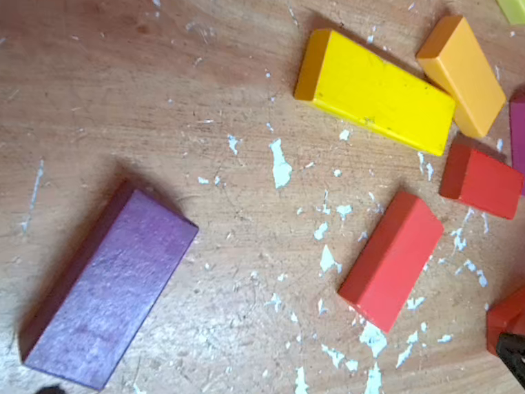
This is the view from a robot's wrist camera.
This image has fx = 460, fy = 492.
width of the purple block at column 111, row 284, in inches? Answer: Best guess: 1.3 in.
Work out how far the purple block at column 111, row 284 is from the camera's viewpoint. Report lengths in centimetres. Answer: 15.0 cm or so.
